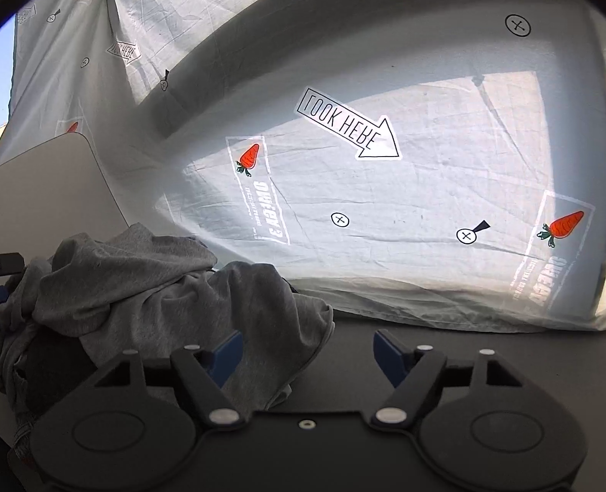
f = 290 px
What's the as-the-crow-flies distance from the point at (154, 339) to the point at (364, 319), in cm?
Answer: It comes to 37.3 cm.
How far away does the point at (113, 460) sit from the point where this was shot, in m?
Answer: The point at (113, 460) sits about 0.034 m away.
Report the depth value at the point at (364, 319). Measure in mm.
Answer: It's 503 mm away.
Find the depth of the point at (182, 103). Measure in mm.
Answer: About 510 mm from the camera.
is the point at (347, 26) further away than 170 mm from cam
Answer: Yes.
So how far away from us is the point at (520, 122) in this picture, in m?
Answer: Roughly 0.245 m from the viewpoint.
